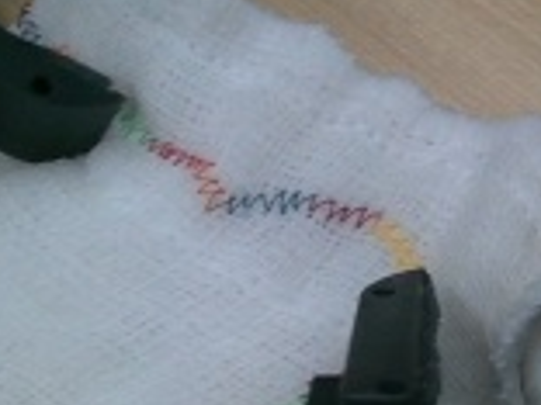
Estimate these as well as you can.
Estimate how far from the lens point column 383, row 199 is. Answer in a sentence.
From the look of it, point column 383, row 199 is 107 millimetres from the camera.
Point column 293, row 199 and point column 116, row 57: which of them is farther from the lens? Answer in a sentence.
From the camera's viewpoint, the farther of point column 293, row 199 and point column 116, row 57 is point column 116, row 57.
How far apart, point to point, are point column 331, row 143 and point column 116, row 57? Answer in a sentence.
Point column 331, row 143 and point column 116, row 57 are 43 millimetres apart.
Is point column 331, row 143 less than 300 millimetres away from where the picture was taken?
Yes
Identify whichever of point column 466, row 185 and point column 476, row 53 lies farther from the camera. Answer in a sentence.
In this photo, of point column 466, row 185 and point column 476, row 53, the more distant one is point column 476, row 53.
